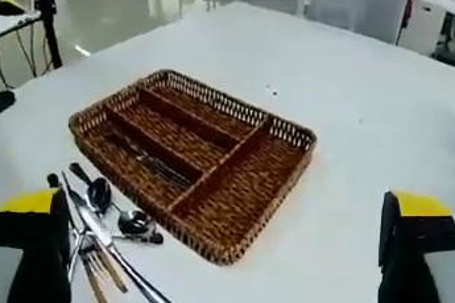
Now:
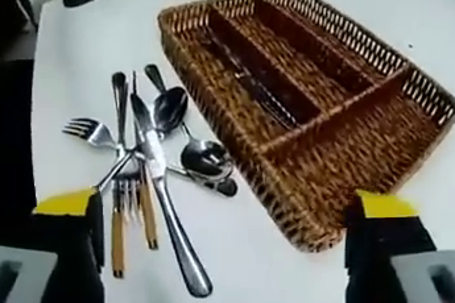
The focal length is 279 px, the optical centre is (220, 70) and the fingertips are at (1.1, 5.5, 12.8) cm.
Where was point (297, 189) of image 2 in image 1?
[203, 227]
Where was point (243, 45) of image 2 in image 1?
[137, 133]
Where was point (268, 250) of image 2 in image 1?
[198, 271]
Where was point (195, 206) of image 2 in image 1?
[140, 256]
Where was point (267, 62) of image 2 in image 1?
[156, 145]
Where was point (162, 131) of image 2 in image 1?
[100, 211]
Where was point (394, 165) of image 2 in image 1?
[272, 192]
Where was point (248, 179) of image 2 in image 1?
[168, 229]
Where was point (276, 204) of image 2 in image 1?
[191, 241]
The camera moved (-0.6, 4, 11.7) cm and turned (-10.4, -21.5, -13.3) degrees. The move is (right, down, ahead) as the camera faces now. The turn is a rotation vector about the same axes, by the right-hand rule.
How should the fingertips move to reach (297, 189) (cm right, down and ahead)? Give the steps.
Match in image 1: (203, 227)
Lens distortion: too large to triangulate
Depth by eye ≈ 23.1 cm
Right of the camera ≈ 7.0 cm
Down from the camera ≈ 10.8 cm
Offset = (right, down, depth) - fingertips = (7.0, 10.8, 23.1) - (1.1, 5.5, 12.8) = (5.9, 5.3, 10.3) cm
Between the fingers? no
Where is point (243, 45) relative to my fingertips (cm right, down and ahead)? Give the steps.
Match in image 1: (137, 133)
Lens distortion: too large to triangulate
Depth by eye ≈ 35.6 cm
Right of the camera = (x - centre x) · depth / focal length = (243 - 220) · 35.6 / 279 = 2.9 cm
Down from the camera = (y - centre y) · depth / focal length = (45 - 70) · 35.6 / 279 = -3.2 cm
Offset = (right, down, depth) - fingertips = (2.9, -3.2, 35.6) - (1.1, 5.5, 12.8) = (1.8, -8.7, 22.8) cm
Between the fingers? no
